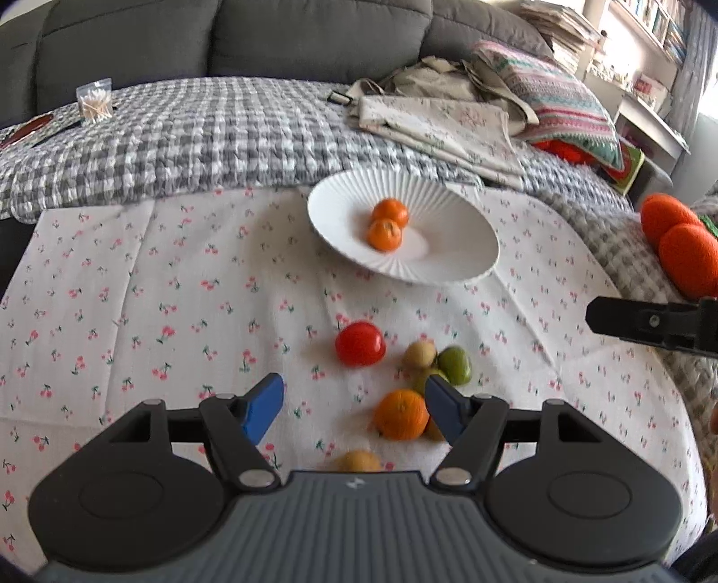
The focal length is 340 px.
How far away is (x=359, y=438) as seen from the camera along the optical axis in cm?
22.5

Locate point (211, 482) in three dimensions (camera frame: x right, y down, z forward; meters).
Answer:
(-0.028, 0.036, 0.055)

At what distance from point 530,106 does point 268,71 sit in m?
0.65

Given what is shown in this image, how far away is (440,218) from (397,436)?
283 mm

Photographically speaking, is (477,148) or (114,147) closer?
(114,147)

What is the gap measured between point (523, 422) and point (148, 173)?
1.517 ft

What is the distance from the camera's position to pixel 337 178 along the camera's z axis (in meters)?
0.39

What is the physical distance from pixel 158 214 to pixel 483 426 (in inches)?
16.29

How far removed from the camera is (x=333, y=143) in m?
0.45

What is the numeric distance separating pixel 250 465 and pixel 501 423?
0.07 m

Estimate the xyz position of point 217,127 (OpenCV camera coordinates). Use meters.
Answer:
(-0.194, -0.246, 0.398)

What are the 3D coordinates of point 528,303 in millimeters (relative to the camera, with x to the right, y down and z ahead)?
(204, 3, 354)

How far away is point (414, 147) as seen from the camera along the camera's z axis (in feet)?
1.58

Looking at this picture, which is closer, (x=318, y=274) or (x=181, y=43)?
(x=318, y=274)

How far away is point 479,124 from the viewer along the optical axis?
0.58 m

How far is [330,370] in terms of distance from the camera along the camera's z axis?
0.849 ft

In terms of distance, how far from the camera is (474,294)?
0.35 m

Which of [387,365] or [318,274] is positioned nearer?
[387,365]

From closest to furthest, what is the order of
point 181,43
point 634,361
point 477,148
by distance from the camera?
point 634,361 → point 477,148 → point 181,43

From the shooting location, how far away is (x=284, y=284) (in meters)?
0.31

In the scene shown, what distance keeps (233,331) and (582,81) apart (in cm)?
178.7

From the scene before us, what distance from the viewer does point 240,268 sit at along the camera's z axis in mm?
317

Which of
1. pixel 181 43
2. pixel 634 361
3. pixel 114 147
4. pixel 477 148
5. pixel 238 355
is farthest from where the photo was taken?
pixel 181 43
